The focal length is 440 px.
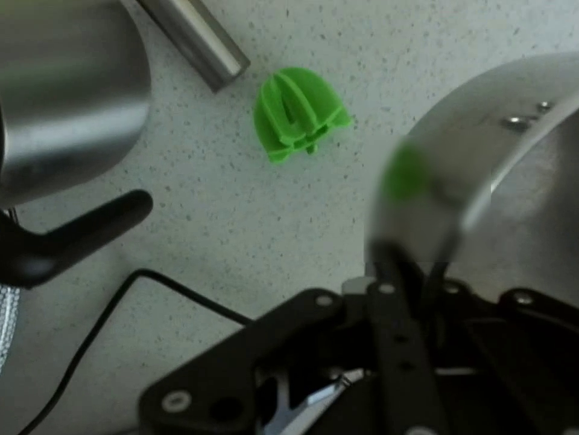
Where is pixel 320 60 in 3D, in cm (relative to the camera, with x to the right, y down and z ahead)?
(2.1, -10.7, 30.1)

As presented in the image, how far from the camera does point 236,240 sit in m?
0.362

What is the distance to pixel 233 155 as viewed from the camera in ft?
1.098

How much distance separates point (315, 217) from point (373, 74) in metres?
0.114

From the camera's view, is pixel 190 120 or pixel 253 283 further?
pixel 253 283

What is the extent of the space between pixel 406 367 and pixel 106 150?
0.266m

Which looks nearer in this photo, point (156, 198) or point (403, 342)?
point (403, 342)

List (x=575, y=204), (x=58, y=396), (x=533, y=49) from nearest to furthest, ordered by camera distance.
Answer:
(x=575, y=204), (x=533, y=49), (x=58, y=396)

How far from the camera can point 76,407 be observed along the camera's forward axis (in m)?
0.458

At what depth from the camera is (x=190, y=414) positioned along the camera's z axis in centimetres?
8.2

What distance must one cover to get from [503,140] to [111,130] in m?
0.246

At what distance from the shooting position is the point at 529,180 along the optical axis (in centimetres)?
19.2

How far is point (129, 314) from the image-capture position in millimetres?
404

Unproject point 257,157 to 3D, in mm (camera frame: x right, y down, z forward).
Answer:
(-24, -45, 333)

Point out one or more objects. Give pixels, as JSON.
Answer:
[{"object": "pot", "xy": [454, 132]}]

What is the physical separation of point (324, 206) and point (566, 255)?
0.175 m

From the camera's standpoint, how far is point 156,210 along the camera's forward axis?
0.360 m

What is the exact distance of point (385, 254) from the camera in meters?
0.149
